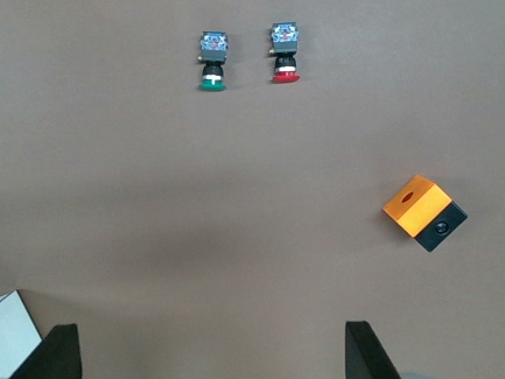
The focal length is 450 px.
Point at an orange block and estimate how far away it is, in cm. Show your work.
Location: (420, 199)
Edge pixels: (398, 223), (436, 185)
Size in pixels = sqrt((436 - 398)^2 + (223 - 185)^2) = 54 px
Physical size ≈ 7.0 cm
Depth = focal length * physical size / size in pixels = 450 * 7.0 / 54 = 58.3 cm
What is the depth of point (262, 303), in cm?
70.8
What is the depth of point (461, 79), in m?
0.644
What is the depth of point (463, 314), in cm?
69.7
